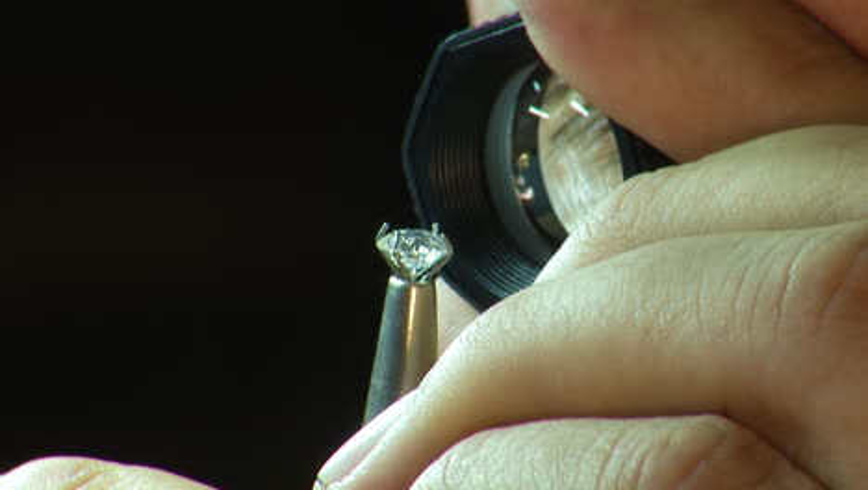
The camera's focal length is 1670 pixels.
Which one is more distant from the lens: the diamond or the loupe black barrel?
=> loupe black barrel
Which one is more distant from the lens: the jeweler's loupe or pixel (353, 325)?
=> pixel (353, 325)
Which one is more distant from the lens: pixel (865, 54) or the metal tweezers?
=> metal tweezers
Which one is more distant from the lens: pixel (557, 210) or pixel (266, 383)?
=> pixel (266, 383)
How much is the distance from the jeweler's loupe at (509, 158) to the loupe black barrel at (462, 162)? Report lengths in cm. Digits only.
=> 0.7
